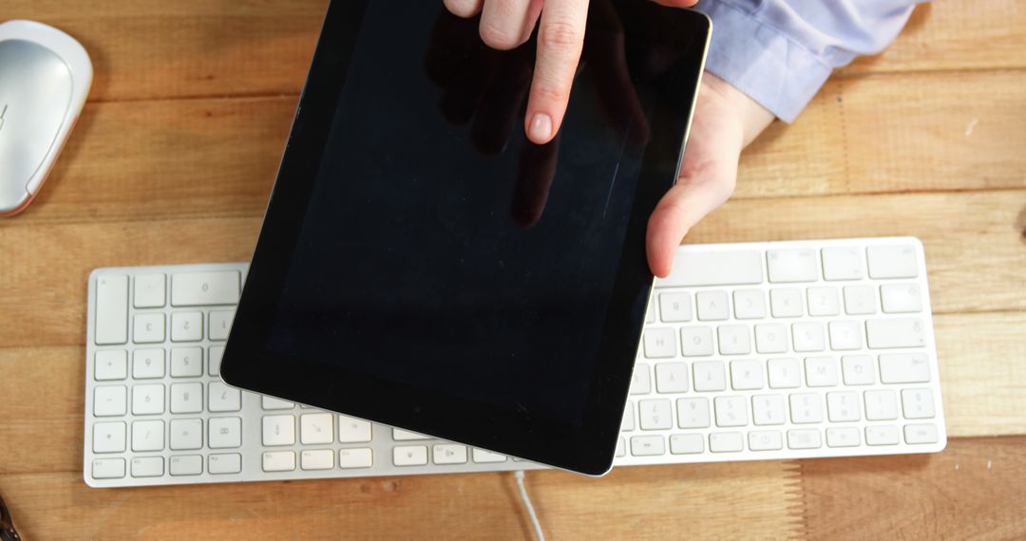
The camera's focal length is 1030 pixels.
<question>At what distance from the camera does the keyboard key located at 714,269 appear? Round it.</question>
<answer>about 53 centimetres</answer>
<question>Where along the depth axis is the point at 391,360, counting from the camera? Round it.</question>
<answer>about 46 centimetres</answer>
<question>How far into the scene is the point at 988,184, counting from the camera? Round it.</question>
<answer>about 56 centimetres</answer>
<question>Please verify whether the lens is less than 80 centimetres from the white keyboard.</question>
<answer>yes</answer>
